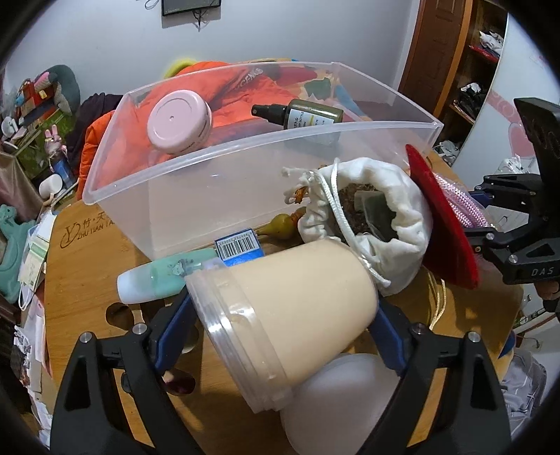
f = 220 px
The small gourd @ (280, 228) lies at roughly 13.8 centimetres from the camera.
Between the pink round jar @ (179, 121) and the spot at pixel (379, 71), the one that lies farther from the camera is the spot at pixel (379, 71).
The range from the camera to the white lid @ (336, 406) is 6.7 centimetres.
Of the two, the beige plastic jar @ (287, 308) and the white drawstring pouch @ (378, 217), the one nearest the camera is the beige plastic jar.
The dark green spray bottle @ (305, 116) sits 17.7 centimetres from the camera.
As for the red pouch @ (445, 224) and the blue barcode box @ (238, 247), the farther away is the blue barcode box.
